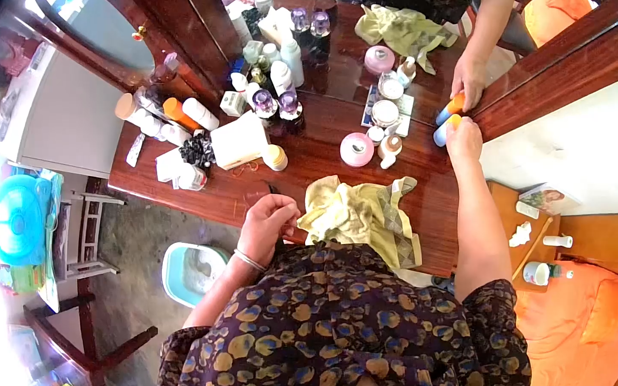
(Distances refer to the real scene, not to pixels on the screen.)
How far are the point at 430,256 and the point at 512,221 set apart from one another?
1.827 feet

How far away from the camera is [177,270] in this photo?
4.067 feet

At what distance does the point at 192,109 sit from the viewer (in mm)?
534

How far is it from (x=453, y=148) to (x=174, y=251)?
1313mm

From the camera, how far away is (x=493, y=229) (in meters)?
0.328

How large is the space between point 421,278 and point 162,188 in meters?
1.300

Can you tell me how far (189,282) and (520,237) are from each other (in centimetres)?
163.0

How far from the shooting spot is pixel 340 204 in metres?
0.576

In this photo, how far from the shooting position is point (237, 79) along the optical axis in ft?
1.859

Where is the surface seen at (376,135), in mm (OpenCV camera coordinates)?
(157, -138, 598)

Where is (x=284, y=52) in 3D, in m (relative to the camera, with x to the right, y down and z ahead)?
(-0.063, -0.309, 0.515)

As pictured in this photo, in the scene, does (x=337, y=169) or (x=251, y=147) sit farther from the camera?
(x=337, y=169)

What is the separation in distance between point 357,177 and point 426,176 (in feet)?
0.596

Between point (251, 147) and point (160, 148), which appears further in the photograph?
point (160, 148)

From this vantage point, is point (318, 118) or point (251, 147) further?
point (318, 118)

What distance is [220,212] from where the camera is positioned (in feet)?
2.187

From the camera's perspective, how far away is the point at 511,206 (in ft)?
2.710

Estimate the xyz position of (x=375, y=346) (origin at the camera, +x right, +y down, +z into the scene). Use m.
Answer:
(0.057, 0.137, 0.200)

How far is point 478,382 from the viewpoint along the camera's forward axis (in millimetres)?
143

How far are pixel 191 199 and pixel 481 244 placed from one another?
66.3 cm

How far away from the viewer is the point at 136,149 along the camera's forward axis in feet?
2.218
